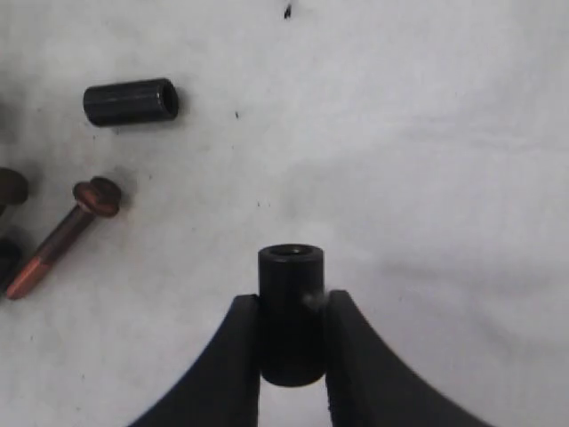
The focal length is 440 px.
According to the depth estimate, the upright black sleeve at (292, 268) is 107 millimetres from the camera.
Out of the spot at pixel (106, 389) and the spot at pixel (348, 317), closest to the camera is the spot at pixel (348, 317).
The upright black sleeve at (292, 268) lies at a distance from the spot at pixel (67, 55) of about 148 millimetres.
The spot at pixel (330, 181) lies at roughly 177 millimetres from the camera.
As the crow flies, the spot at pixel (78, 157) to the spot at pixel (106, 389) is 104 millimetres.
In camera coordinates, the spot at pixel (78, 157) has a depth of 191 millimetres.
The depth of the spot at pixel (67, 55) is 188 millimetres.
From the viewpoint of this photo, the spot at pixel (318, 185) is 177 millimetres away.
